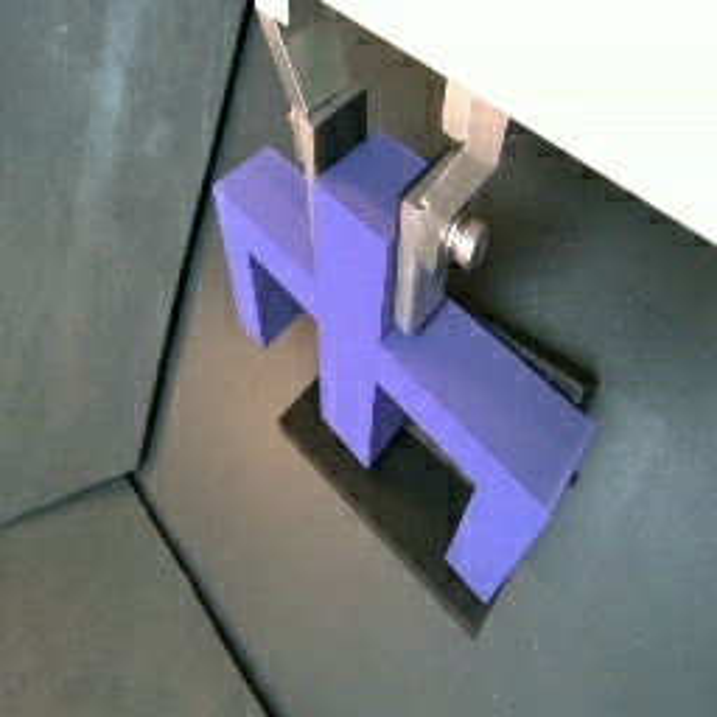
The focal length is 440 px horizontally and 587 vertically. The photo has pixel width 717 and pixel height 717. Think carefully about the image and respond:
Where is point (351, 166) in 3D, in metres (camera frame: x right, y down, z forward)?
(0.000, -0.045, 0.137)

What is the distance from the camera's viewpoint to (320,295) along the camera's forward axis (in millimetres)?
157

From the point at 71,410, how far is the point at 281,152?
0.230 m

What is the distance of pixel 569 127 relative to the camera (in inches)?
2.63

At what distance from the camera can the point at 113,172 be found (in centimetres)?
30.3

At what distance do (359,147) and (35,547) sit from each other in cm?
37.7

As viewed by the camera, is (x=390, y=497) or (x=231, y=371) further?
(x=231, y=371)

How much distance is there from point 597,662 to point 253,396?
0.216 meters

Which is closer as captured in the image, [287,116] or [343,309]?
[343,309]

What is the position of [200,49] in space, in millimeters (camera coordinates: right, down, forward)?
(-100, -154, 289)

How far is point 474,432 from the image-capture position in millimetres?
131

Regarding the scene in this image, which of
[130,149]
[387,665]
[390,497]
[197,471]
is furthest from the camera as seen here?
[197,471]

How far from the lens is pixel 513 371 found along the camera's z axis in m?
0.143

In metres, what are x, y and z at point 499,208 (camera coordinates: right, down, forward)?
(0.069, -0.051, 0.200)

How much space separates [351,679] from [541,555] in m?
0.126

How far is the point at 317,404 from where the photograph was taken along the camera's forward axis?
0.232 metres

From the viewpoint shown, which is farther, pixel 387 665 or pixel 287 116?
pixel 287 116

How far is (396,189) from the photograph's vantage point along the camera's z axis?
0.433 ft

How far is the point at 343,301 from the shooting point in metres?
0.148

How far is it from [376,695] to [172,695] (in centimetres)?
14.7

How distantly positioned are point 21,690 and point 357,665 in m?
0.243

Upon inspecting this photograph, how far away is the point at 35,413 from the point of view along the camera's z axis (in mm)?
342

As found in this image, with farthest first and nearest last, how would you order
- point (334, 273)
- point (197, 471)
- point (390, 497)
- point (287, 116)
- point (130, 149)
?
point (197, 471) → point (130, 149) → point (287, 116) → point (390, 497) → point (334, 273)
